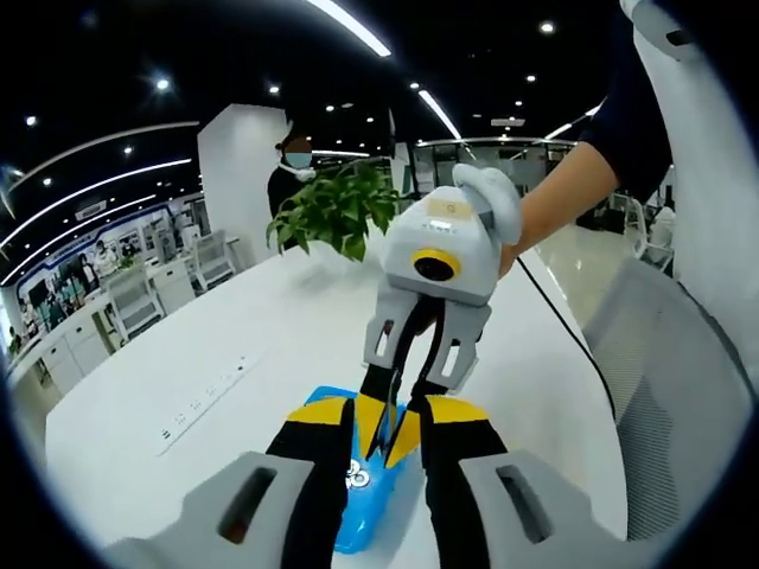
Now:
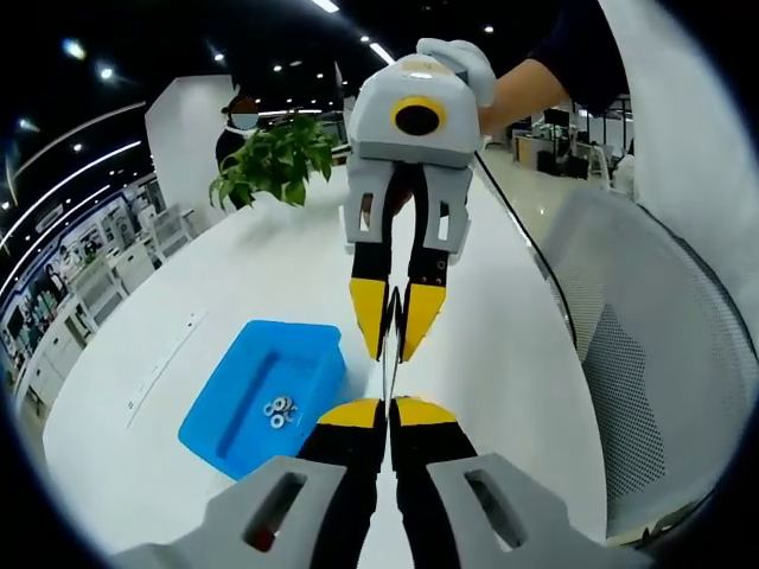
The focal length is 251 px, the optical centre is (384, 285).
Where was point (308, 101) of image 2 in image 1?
[357, 144]
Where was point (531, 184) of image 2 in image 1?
[570, 239]
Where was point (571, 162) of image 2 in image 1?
[608, 215]
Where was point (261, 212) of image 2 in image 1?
[315, 260]
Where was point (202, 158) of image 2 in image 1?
[251, 188]
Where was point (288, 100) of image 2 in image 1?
[338, 141]
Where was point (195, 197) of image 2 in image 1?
[241, 226]
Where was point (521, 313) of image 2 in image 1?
[570, 390]
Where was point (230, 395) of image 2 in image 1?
hidden
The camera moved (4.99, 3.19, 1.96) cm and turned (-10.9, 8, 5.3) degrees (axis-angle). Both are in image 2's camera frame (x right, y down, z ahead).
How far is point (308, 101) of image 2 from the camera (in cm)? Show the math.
In image 1: (357, 144)
Lens distortion: too large to triangulate
Estimated depth: about 396.7 cm
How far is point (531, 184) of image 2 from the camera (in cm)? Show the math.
In image 1: (570, 239)
Lens distortion: too large to triangulate
Estimated depth: about 376.8 cm
